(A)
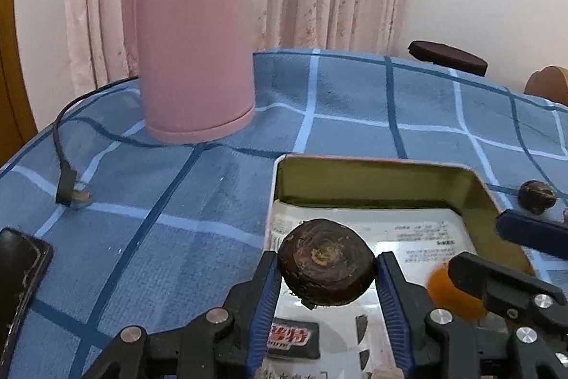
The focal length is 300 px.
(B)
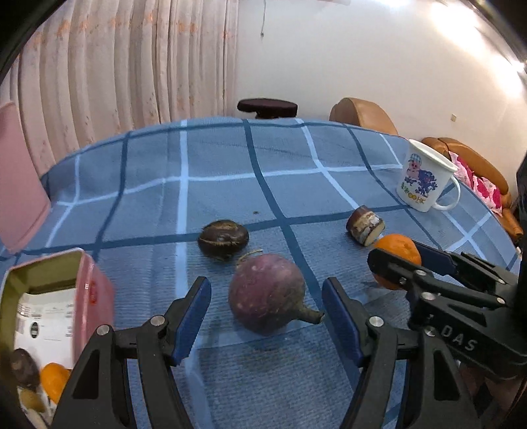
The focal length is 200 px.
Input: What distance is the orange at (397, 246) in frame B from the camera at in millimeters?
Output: About 129 mm.
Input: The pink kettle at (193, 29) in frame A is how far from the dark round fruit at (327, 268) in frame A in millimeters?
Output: About 242 mm.
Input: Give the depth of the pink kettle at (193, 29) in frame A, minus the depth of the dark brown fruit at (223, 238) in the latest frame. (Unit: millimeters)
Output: 65 mm.
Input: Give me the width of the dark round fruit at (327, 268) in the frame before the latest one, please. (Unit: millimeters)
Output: About 37 mm.
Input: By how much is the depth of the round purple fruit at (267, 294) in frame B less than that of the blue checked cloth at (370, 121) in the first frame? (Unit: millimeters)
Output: 255 mm.
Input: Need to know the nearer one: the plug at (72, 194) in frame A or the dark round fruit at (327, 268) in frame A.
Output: The dark round fruit.
